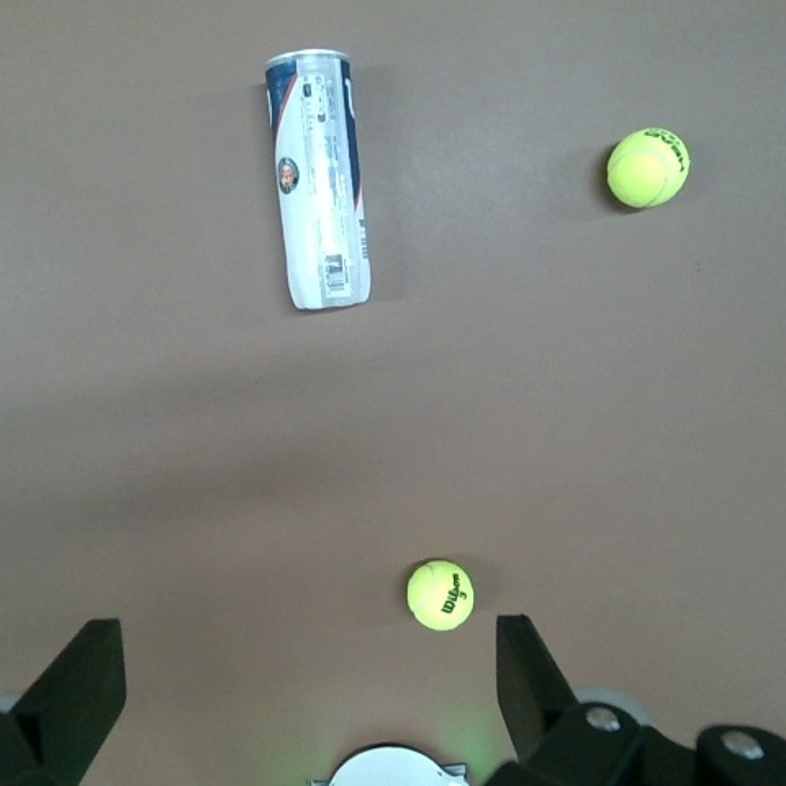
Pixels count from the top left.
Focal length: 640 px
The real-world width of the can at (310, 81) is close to 73 millimetres.
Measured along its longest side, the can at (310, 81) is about 211 millimetres.
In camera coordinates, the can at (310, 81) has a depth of 517 millimetres.
